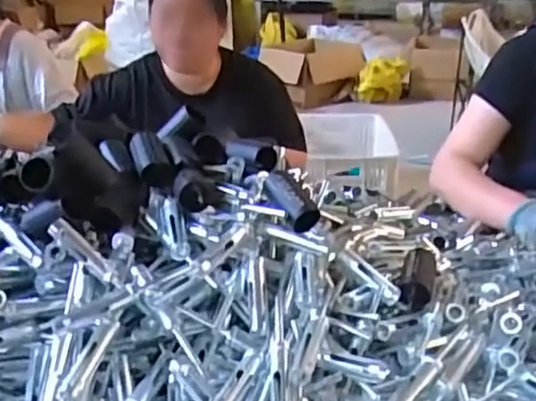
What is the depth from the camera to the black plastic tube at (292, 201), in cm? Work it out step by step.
Opposite edges: (270, 172), (313, 227)
True size parallel to the image plane ~ 6.8 cm
Apparent size = sqrt((313 - 270)**2 + (227 - 172)**2) = 70 px
Focal length ~ 660 px
Depth = focal length * true size / apparent size = 660 * 6.8 / 70 = 64.1 cm
